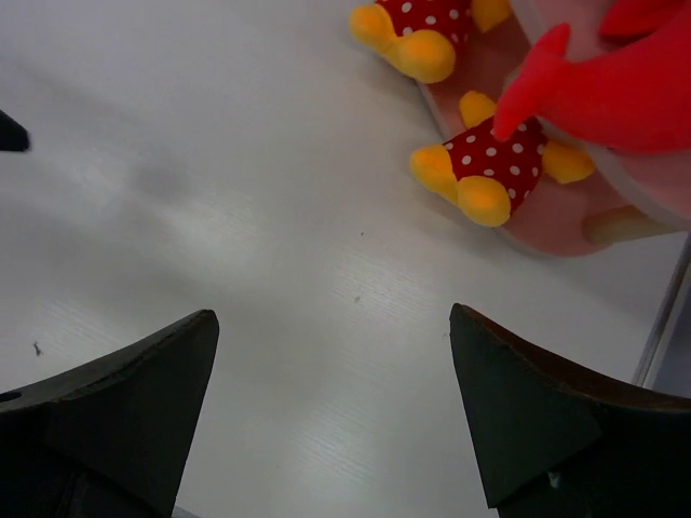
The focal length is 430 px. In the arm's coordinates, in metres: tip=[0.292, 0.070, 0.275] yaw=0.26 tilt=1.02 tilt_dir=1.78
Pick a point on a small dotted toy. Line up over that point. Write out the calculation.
Small dotted toy: at (421, 37)
Spot straight below the gripper: (321, 321)
Error right in the image: about 0.078 m
Error up in the image: about 0.222 m
Image right, in the arm's axes = (cos(yaw), sin(yaw)) = (cos(0.26), sin(0.26)) = (0.966, 0.257)
Image up, in the arm's axes = (-sin(yaw), cos(yaw)) = (-0.257, 0.966)
Move = error right * image right + error up * image up = 0.078 * (0.966, 0.257) + 0.222 * (-0.257, 0.966) = (0.018, 0.234) m
New position = tip + move = (0.292, 0.070) + (0.018, 0.234) = (0.310, 0.304) m
Distance to move = sqrt(0.018^2 + 0.234^2) = 0.235 m
Already lined up (within 0.02 m)? 0.235 >= 0.02, so no
